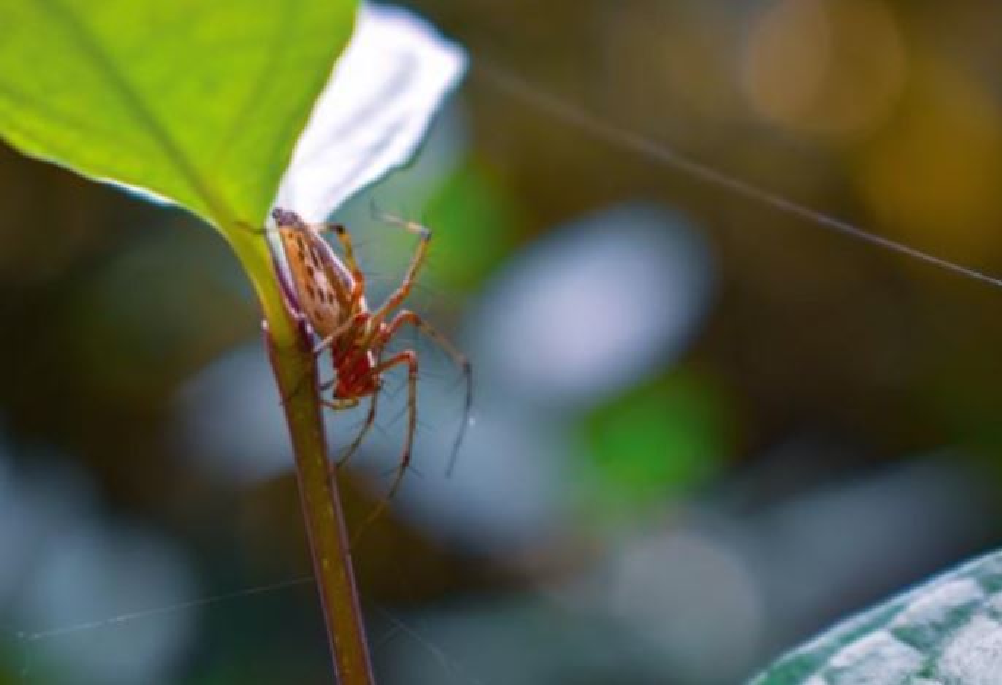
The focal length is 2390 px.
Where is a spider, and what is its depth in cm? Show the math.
Location: (360, 326)
Edges: (292, 212), (447, 472)
Size in the image = √((447 − 292)² + (472 − 212)²) = 303 px
Physical size ≈ 1.4 cm
Distance from the camera = focal length × physical size ÷ size in the image = 2390 × 1.4 ÷ 303 = 11.0 cm
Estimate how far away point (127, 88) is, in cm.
9.7
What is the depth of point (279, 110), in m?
0.097
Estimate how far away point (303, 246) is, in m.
0.110
